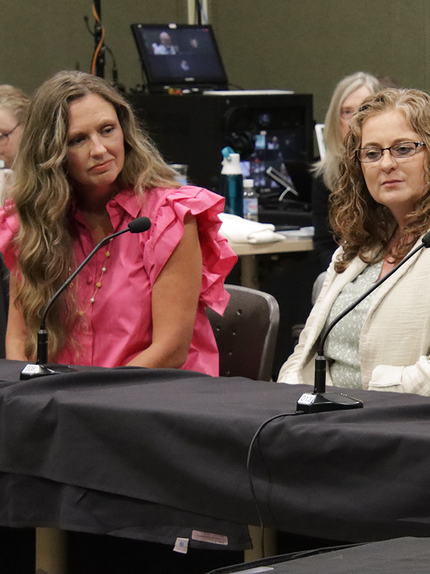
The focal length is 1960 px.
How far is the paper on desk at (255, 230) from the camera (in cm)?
809.5
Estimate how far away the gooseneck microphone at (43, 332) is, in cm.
334.2
